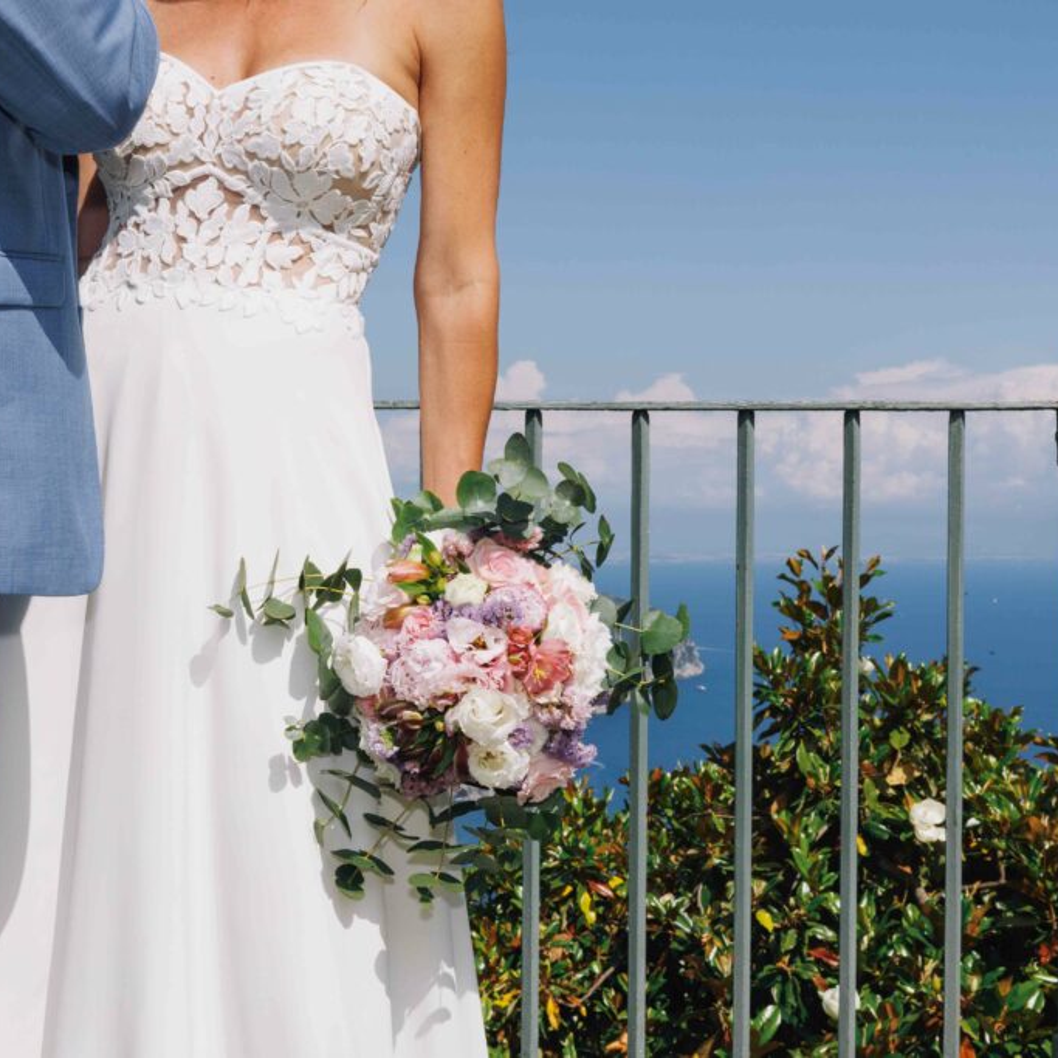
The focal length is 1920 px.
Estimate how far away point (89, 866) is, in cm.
201.2
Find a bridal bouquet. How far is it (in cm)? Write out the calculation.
Location: (465, 663)
Endpoints: (335, 879), (586, 482)
Span in the image = sqrt((586 - 335)^2 + (879 - 482)^2) = 470 px
Real span: about 47.9 cm
Distance = focal length * real span / span in the image = 1920 * 47.9 / 470 = 195.7 cm
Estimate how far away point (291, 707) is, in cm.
200.4
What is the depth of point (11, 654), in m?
2.07
